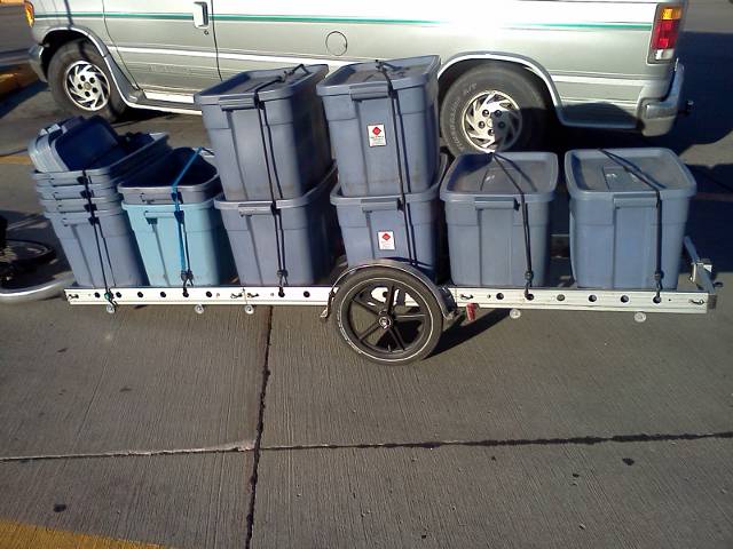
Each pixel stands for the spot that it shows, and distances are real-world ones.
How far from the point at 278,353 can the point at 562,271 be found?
6.50 feet

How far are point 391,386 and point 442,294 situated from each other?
1.87ft

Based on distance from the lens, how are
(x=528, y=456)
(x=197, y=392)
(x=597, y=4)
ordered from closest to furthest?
1. (x=528, y=456)
2. (x=197, y=392)
3. (x=597, y=4)

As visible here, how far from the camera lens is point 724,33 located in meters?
14.4

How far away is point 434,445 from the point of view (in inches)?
136

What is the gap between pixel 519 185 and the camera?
3875 mm

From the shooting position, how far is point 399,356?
12.9ft

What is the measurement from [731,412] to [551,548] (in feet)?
4.36

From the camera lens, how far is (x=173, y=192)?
4.18 m

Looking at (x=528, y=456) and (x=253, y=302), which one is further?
(x=253, y=302)

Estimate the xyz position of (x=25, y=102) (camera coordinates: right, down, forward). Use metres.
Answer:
(-5.16, -2.61, 10.91)

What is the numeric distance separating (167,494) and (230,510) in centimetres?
33

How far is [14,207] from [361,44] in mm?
3551

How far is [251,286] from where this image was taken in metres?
4.17

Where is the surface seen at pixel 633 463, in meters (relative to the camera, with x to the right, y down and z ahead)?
(1.22, 0.86, 3.28)

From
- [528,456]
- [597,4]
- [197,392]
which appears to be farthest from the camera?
[597,4]

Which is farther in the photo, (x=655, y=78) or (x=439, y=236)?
(x=655, y=78)

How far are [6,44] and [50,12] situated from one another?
33.8ft

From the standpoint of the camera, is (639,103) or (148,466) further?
(639,103)

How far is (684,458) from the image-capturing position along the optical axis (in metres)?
3.29

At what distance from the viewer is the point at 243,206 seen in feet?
13.2

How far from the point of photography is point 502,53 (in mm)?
6156

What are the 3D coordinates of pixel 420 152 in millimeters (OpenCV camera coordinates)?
(289, -648, 3828)
